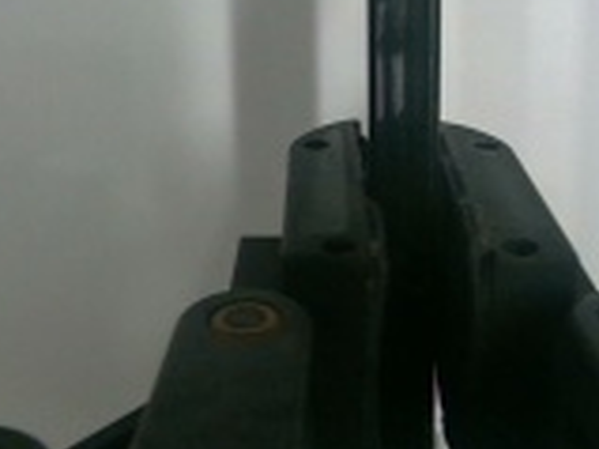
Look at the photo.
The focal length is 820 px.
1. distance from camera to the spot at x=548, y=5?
It's about 25.0 centimetres away.
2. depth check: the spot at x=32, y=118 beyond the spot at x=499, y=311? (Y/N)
Y.
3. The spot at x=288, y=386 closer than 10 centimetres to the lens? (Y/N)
Y.
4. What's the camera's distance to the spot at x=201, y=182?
The depth is 26.9 centimetres.
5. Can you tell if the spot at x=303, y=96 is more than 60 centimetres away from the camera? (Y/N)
N.
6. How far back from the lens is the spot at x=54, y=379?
I'd estimate 29.3 centimetres.
